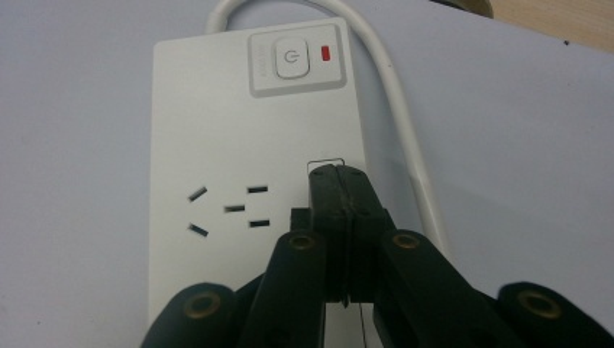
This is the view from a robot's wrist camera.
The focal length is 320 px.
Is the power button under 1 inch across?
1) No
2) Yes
2

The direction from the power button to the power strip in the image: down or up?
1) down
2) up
1

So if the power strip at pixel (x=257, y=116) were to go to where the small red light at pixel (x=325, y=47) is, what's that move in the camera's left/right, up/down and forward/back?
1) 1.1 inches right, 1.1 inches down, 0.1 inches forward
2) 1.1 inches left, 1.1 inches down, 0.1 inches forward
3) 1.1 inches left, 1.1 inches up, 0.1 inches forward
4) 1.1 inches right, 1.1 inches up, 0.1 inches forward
4

